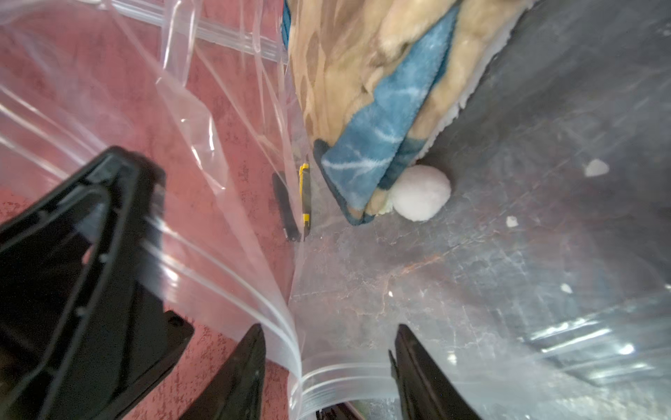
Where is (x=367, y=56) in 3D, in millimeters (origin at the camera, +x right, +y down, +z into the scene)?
(22, -88, 147)

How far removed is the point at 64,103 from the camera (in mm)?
466

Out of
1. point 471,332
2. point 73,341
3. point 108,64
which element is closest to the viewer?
point 73,341

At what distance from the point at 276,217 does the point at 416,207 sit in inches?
19.03

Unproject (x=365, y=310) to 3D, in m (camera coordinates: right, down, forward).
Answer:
(0.043, 0.123, 0.300)

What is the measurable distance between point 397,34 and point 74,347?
0.180 metres

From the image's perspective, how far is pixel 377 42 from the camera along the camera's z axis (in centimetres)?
13.6

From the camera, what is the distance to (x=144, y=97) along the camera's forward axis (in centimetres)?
53.1

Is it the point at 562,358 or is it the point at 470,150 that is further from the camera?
the point at 470,150

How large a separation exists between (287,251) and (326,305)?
0.252m

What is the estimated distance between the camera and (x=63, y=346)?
7.5 centimetres

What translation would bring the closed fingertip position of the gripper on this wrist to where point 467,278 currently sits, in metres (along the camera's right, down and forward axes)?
(0.105, 0.001, 0.088)

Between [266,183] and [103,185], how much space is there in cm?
55.5

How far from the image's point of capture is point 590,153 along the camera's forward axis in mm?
125

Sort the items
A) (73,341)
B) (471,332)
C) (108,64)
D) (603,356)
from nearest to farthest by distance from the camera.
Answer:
1. (73,341)
2. (603,356)
3. (471,332)
4. (108,64)

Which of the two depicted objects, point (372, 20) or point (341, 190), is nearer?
point (372, 20)

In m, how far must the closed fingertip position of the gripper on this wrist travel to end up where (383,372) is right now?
0.217

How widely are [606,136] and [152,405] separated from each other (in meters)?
0.693

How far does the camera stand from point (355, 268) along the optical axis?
321 mm

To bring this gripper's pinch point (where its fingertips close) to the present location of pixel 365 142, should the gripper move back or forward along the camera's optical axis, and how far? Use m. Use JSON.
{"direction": "forward", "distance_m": 0.080}

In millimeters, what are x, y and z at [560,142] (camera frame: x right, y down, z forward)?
(132, -34, 136)

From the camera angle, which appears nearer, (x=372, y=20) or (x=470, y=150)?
(x=372, y=20)

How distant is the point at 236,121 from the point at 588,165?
0.657 m

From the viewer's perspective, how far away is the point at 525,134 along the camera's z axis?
15.1cm

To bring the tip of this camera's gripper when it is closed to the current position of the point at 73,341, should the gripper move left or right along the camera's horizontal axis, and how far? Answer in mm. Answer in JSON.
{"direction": "left", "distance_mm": 81}

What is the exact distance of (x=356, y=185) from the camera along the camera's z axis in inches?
7.81

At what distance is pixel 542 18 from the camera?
0.472 feet
